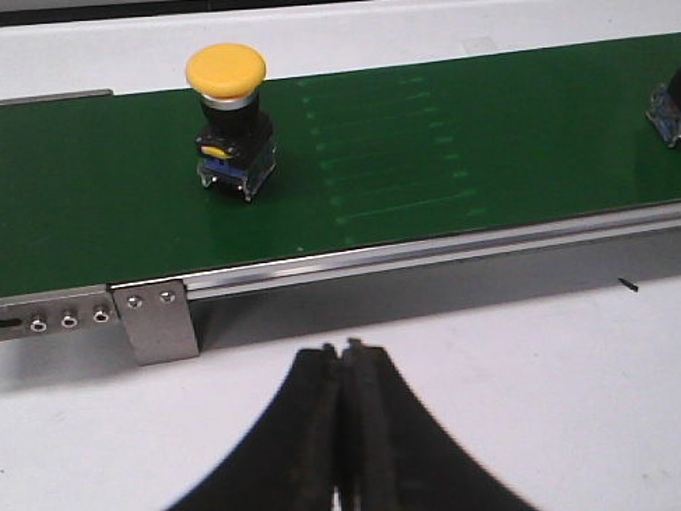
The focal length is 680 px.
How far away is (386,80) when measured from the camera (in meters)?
0.44

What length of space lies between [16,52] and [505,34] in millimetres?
413

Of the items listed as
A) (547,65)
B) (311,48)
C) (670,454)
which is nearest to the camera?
(670,454)

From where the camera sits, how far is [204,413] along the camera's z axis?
0.36 metres

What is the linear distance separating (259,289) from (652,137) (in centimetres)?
24.7

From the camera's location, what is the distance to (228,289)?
349 millimetres

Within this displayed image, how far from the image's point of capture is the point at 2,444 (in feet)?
1.15

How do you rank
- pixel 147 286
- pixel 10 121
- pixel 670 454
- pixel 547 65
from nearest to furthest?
pixel 147 286 → pixel 670 454 → pixel 10 121 → pixel 547 65

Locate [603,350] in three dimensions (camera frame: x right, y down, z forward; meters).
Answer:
(0.149, 0.054, 0.394)

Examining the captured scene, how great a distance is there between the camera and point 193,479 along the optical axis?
34.4cm

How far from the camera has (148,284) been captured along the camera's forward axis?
333 millimetres

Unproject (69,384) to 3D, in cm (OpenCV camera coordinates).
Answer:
(-14.6, 6.9, 37.4)

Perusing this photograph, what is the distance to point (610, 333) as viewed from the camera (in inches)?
15.81

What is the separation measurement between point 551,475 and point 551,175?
15.9cm

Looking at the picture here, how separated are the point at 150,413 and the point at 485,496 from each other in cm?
31.7

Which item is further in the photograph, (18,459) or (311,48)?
(311,48)

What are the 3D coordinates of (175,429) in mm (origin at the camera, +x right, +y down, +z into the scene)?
(-85, 90, 359)

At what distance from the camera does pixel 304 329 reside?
40.1cm

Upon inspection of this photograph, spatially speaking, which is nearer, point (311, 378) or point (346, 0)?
point (311, 378)

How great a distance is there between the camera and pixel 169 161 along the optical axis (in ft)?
1.27

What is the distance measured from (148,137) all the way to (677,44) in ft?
1.18

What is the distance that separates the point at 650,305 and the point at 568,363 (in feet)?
0.23

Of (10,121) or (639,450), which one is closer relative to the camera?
(639,450)
